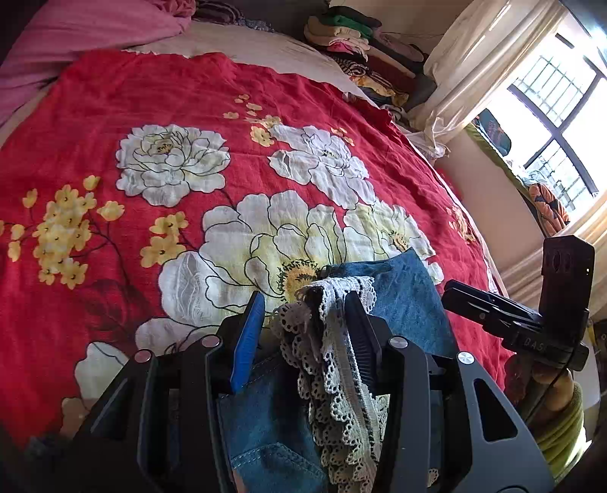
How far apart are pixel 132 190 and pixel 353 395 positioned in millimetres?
204

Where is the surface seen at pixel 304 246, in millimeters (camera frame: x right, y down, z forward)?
(1, 4, 191)

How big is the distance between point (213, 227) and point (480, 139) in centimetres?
192.2

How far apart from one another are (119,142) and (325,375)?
0.793 ft

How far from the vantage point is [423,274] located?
0.663 ft

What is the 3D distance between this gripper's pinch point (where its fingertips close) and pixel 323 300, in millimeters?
25

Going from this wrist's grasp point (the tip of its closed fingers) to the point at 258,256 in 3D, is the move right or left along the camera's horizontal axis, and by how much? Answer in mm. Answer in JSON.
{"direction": "left", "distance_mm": 32}

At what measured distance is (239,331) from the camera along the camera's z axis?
86 mm

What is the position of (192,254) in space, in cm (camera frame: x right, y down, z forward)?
(-7.4, 0.9, 14.5)

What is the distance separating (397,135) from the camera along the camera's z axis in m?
0.519

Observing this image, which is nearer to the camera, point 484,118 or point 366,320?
point 366,320

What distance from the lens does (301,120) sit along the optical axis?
32.9cm

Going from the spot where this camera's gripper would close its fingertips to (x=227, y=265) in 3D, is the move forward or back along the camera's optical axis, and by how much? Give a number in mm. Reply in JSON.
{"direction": "forward", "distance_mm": 22}

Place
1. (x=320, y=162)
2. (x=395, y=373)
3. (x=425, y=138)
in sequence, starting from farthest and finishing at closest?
(x=425, y=138) → (x=320, y=162) → (x=395, y=373)

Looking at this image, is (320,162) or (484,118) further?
(484,118)

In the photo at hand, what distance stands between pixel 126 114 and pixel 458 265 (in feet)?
1.626

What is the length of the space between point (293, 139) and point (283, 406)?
273 millimetres

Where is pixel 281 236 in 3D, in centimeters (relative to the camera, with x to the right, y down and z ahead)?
(-1.7, -0.5, 18.6)

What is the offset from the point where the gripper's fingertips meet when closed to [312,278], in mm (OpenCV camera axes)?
(7, -7, 47)

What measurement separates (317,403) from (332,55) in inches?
67.93

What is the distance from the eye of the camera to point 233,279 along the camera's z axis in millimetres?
149

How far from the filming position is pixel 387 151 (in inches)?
15.86

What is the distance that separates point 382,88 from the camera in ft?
4.543

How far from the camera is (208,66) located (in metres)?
0.315

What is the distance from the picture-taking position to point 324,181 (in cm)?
25.1

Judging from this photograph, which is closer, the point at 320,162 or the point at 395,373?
the point at 395,373

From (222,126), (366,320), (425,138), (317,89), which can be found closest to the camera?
(366,320)
